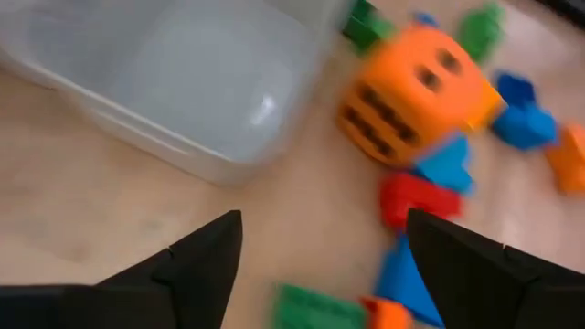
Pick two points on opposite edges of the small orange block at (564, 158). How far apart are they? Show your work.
Actual size ≈ 7.3 cm
Endpoints: (564, 125), (564, 193)
Size in the image = 193 - 125 = 68 px
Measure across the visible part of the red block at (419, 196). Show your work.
Actual size ≈ 5.4 cm
Endpoints: (381, 207), (446, 189)
Size in the image = √((446 - 381)² + (207 - 189)²) = 67 px
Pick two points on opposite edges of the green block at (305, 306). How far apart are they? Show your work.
Actual size ≈ 6.1 cm
Endpoints: (275, 306), (361, 306)
Size in the image = 361 - 275 = 86 px
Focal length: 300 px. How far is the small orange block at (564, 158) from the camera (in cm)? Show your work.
Depth = focal length · actual size / size in the image = 300 · 7.3 / 68 = 32.2 cm
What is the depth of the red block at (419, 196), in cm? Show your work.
Depth = focal length · actual size / size in the image = 300 · 5.4 / 67 = 24.2 cm
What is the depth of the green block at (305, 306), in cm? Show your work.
Depth = focal length · actual size / size in the image = 300 · 6.1 / 86 = 21.3 cm
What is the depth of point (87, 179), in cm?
20.0
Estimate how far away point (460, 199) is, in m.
0.243
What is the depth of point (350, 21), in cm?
28.9
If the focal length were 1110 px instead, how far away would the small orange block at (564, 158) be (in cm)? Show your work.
Depth = focal length · actual size / size in the image = 1110 · 7.3 / 68 = 119.2 cm
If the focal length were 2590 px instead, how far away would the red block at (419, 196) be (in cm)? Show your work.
Depth = focal length · actual size / size in the image = 2590 · 5.4 / 67 = 208.7 cm
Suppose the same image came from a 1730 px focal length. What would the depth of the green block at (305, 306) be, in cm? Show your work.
Depth = focal length · actual size / size in the image = 1730 · 6.1 / 86 = 122.7 cm
